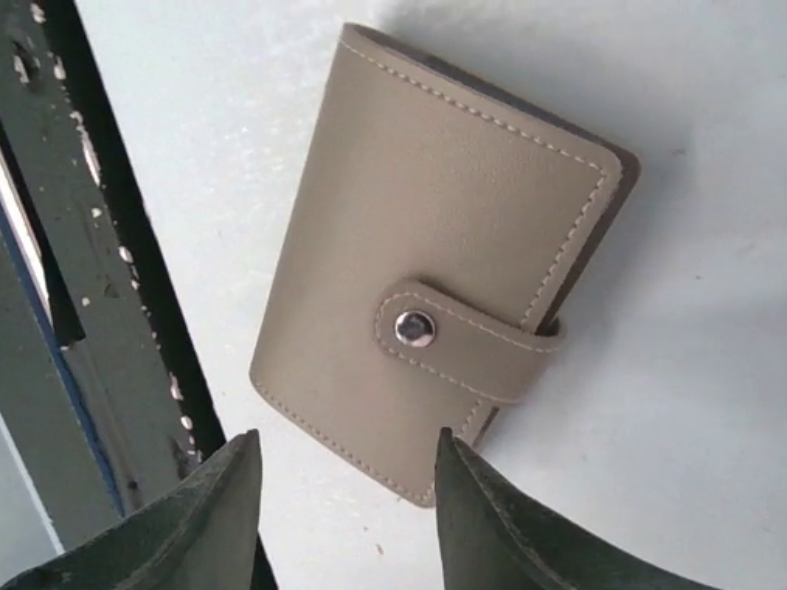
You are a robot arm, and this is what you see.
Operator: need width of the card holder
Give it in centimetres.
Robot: 7.7 cm or so.
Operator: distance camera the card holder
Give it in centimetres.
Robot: It's 14.8 cm away.
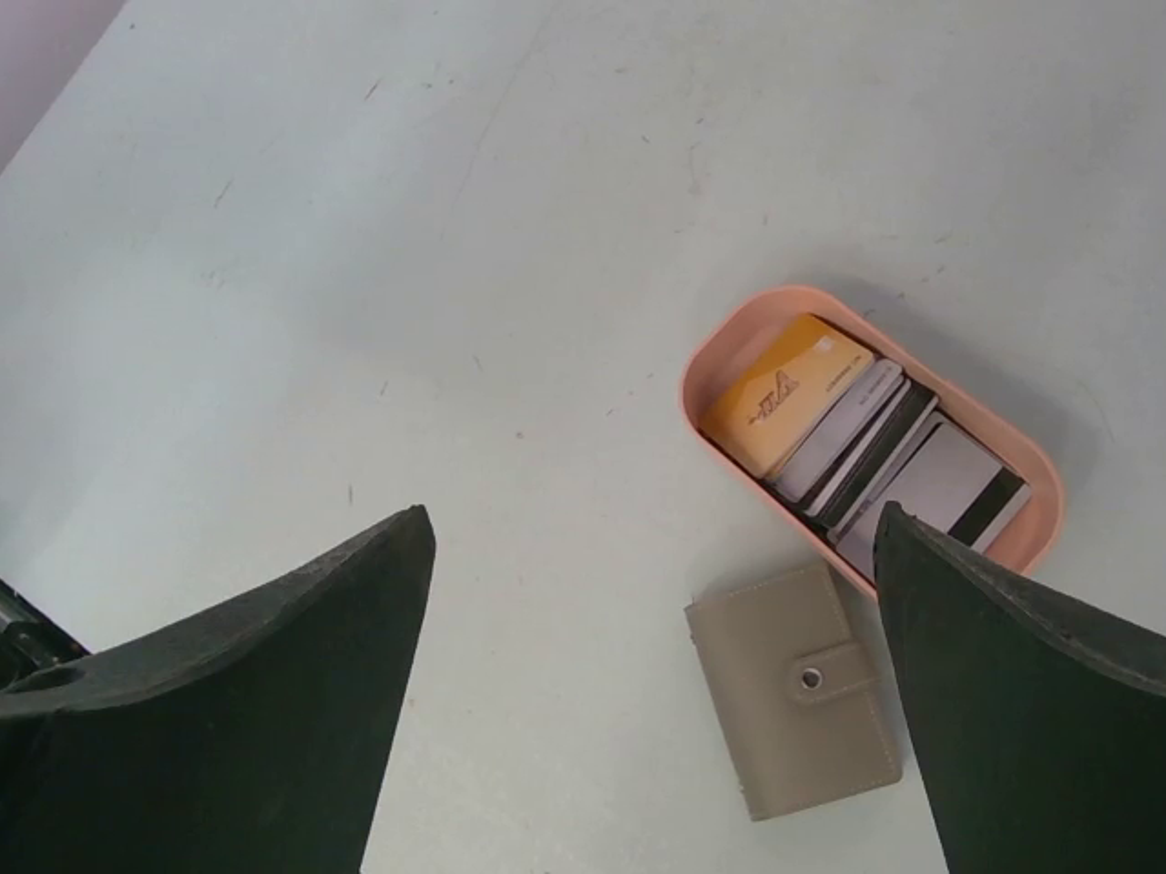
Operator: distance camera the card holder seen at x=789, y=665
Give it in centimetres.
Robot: It's 36.7 cm away.
